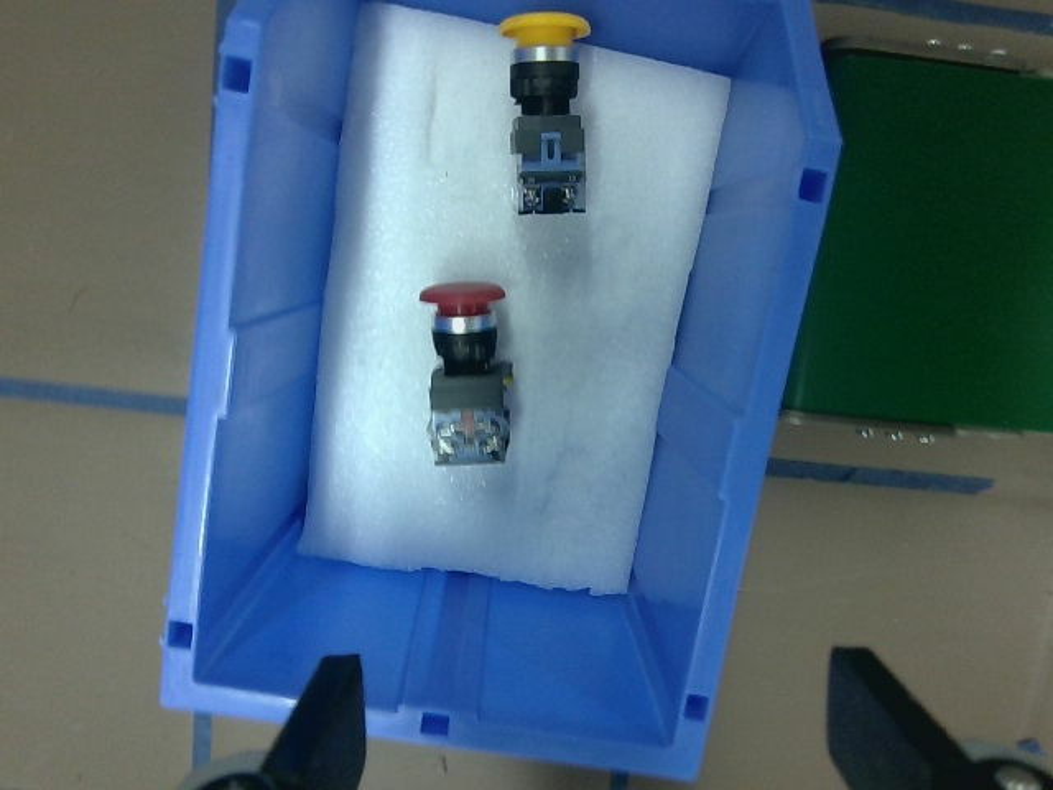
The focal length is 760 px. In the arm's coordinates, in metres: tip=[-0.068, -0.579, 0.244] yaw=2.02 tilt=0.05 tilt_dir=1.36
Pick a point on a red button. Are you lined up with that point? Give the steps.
Red button: at (454, 297)
Going straight down, the gripper lands at: (541, 451)
Error right in the image ≈ -0.038 m
Error up in the image ≈ 0.076 m
Image right, in the arm's axes = (cos(yaw), sin(yaw)) = (cos(2.02), sin(2.02)) = (-0.434, 0.901)
Image up, in the arm's axes = (-sin(yaw), cos(yaw)) = (-0.901, -0.434)
Move = error right · image right + error up · image up = -0.038 · (-0.434, 0.901) + 0.076 · (-0.901, -0.434) = (-0.052, -0.067) m
Goal = tip + move = (-0.068, -0.579) + (-0.052, -0.067) = (-0.120, -0.646) m
Length of the move = √((-0.052)² + (-0.067)²) = 0.085 m
Lined up (within 0.02 m)? 0.085 ≥ 0.02, so no
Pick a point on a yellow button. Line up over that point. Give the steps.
Yellow button: at (547, 28)
Going straight down, the gripper lands at: (541, 451)
Error right in the image ≈ 0.003 m
Error up in the image ≈ 0.184 m
Image right, in the arm's axes = (cos(yaw), sin(yaw)) = (cos(2.02), sin(2.02)) = (-0.434, 0.901)
Image up, in the arm's axes = (-sin(yaw), cos(yaw)) = (-0.901, -0.434)
Move = error right · image right + error up · image up = 0.003 · (-0.434, 0.901) + 0.184 · (-0.901, -0.434) = (-0.167, -0.077) m
Goal = tip + move = (-0.068, -0.579) + (-0.167, -0.077) = (-0.235, -0.656) m
Length of the move = √((-0.167)² + (-0.077)²) = 0.184 m
Already lined up (within 0.02 m)? 0.184 ≥ 0.02, so no
